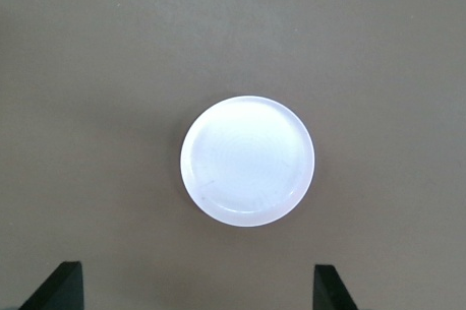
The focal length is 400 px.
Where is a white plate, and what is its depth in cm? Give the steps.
Position in the image: (247, 153)
Endpoints: (200, 207), (294, 114)
Apparent size = sqrt((294 - 200)^2 + (207 - 114)^2) = 132 px
Physical size ≈ 18.5 cm
Depth = focal length * physical size / apparent size = 400 * 18.5 / 132 = 56.1 cm
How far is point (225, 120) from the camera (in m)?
0.55
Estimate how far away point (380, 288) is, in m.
0.60
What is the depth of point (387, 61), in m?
0.55
